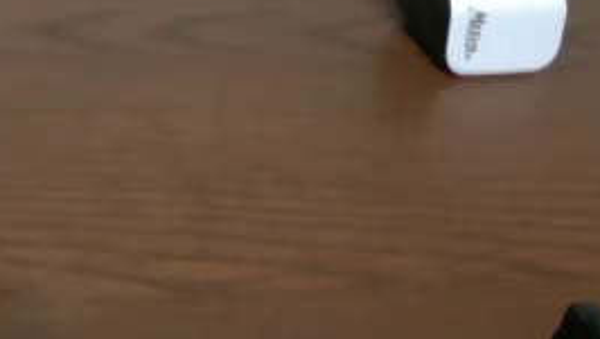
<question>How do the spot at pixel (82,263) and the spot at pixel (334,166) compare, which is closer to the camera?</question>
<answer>That would be the spot at pixel (82,263).</answer>
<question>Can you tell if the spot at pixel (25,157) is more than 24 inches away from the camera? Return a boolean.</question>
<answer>False</answer>
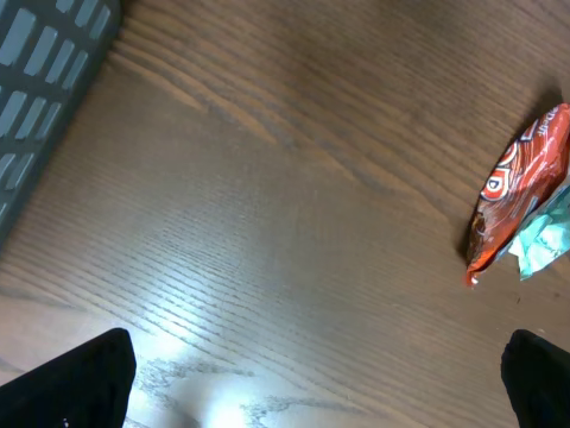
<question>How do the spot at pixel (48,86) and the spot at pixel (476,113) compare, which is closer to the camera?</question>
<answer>That would be the spot at pixel (48,86).</answer>
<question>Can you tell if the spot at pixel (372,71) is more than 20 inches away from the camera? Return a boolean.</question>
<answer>False</answer>
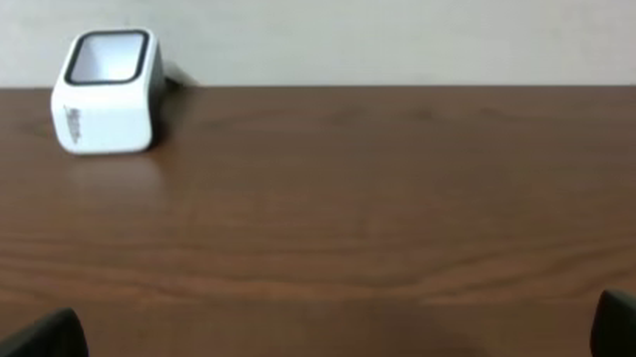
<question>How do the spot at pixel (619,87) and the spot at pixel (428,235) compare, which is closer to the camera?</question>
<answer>That would be the spot at pixel (428,235).</answer>
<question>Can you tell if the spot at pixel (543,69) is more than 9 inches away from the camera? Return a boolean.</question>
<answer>True</answer>
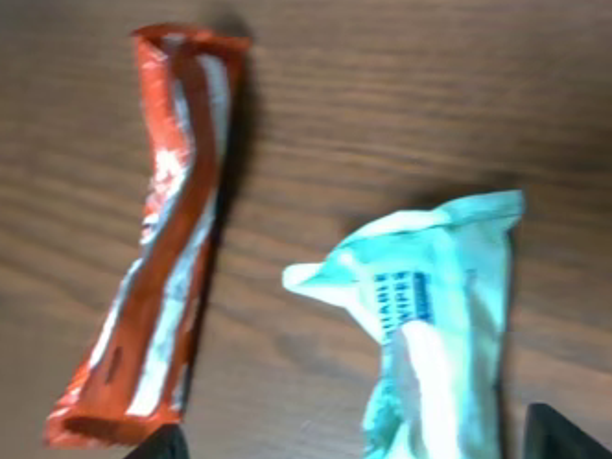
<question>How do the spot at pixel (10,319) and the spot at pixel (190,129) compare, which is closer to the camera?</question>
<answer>That would be the spot at pixel (190,129).</answer>
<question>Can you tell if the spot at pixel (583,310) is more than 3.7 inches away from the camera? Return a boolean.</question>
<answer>True</answer>
